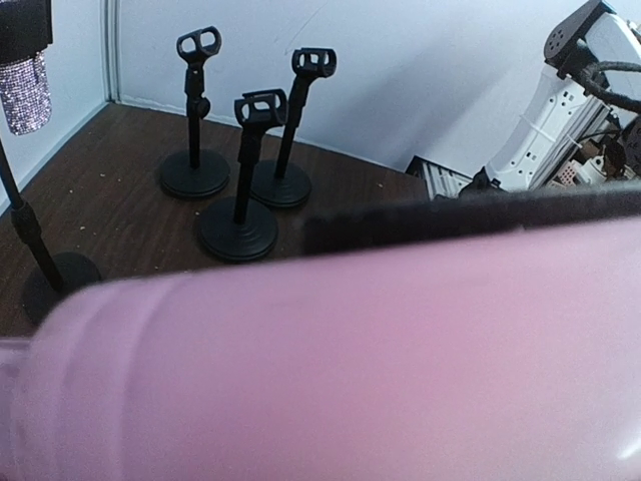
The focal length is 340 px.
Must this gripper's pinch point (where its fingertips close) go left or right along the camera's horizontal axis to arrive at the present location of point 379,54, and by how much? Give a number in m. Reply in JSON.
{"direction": "right", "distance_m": 0.091}

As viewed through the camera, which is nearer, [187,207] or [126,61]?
[187,207]

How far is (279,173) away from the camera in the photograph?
1.684 feet

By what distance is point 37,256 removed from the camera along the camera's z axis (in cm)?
25.5

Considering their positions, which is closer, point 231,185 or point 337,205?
point 231,185

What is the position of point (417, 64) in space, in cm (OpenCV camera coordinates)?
(16.6, -35.3, 55.8)

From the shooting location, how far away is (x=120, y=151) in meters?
0.494

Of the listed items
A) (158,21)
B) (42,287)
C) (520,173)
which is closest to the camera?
(42,287)

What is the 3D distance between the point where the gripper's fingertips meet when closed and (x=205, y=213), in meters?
0.404

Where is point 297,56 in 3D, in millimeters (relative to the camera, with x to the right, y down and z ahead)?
(-38, -235, 362)

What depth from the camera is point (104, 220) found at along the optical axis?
40.2cm

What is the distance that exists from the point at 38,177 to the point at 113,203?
0.175m

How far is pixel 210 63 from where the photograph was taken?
1.909ft

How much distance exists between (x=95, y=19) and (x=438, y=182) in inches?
31.29

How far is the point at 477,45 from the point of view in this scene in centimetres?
51.0

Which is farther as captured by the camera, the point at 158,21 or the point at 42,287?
the point at 158,21

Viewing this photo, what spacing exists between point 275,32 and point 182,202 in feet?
1.185

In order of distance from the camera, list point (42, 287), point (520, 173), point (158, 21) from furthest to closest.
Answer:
1. point (158, 21)
2. point (520, 173)
3. point (42, 287)

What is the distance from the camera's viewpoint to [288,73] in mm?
597

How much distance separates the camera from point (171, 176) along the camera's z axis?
18.38 inches

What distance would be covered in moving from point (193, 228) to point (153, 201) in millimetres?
84

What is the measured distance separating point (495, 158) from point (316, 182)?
298 mm

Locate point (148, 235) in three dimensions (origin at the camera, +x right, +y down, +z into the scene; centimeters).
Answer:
(-24.3, -2.0, 41.0)

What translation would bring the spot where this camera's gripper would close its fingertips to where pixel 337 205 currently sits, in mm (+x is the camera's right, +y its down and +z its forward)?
(11, -127, 456)

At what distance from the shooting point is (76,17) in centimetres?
39.1

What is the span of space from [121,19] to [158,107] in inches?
8.87
